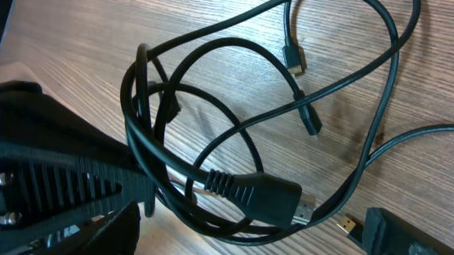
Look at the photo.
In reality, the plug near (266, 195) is 2 cm wide.
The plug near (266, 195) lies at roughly 12 cm from the camera.
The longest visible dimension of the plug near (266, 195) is 5 cm.
